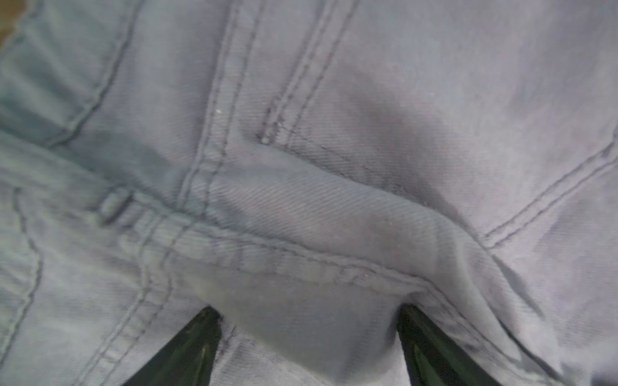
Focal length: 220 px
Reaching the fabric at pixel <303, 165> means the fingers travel zero centimetres to the left, six centimetres up and two centimetres forward.
